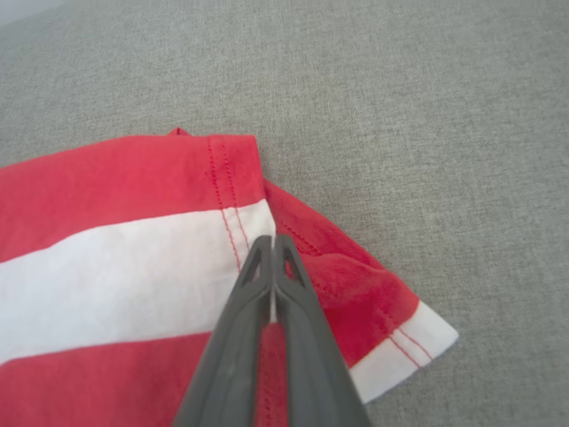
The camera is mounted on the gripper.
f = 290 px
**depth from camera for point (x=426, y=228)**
11.9 centimetres, roughly.

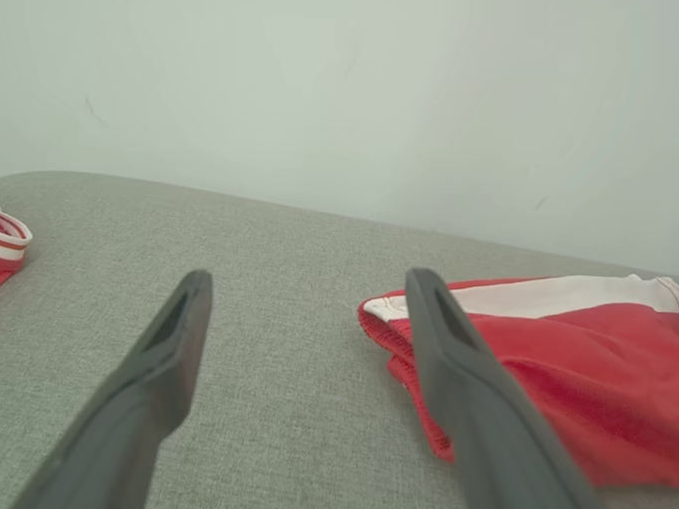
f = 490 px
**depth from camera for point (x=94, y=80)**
59.9 centimetres, roughly.

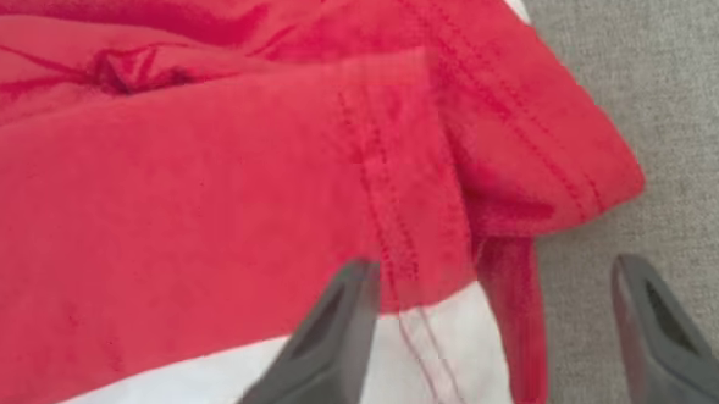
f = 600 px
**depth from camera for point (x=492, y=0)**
15.4 centimetres, roughly.

